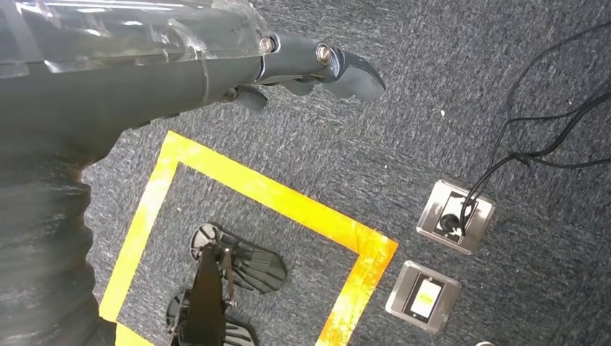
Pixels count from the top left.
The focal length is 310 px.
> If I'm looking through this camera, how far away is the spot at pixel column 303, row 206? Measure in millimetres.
Roughly 673 millimeters.
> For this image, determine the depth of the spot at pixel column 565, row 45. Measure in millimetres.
Roughly 567 millimeters.
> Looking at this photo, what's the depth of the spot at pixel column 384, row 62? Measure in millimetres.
Roughly 638 millimeters.
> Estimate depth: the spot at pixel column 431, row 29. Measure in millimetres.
Roughly 619 millimeters.
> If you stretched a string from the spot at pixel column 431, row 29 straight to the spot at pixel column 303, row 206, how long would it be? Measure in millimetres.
Roughly 445 millimeters.
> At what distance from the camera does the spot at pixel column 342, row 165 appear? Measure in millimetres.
Roughly 655 millimeters.
